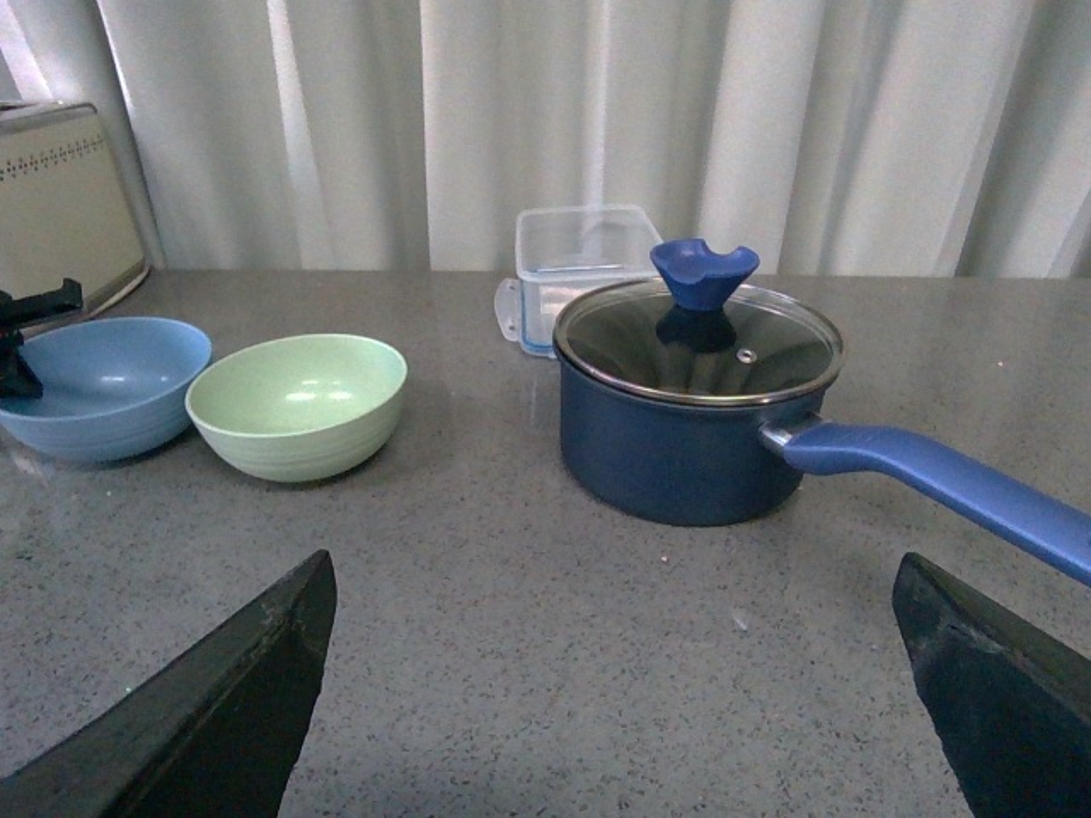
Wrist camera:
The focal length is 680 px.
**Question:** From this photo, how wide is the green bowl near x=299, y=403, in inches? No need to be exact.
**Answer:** 5 inches wide.

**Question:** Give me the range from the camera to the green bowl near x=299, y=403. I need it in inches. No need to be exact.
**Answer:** Roughly 19 inches.

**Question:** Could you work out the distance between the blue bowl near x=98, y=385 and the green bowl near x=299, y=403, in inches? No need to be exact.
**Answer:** They're about 6 inches apart.

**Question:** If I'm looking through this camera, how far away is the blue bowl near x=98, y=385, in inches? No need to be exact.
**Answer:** It's roughly 20 inches from the lens.

